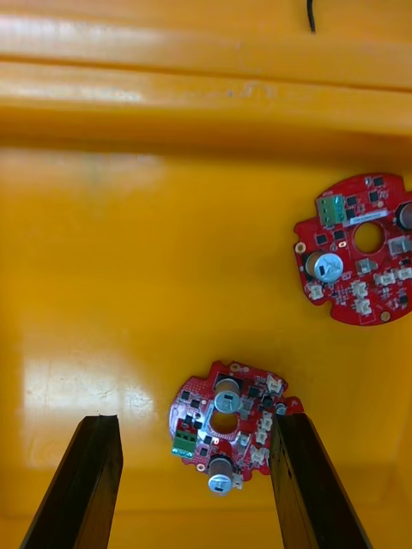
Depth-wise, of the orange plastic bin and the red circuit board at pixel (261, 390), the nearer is the orange plastic bin.
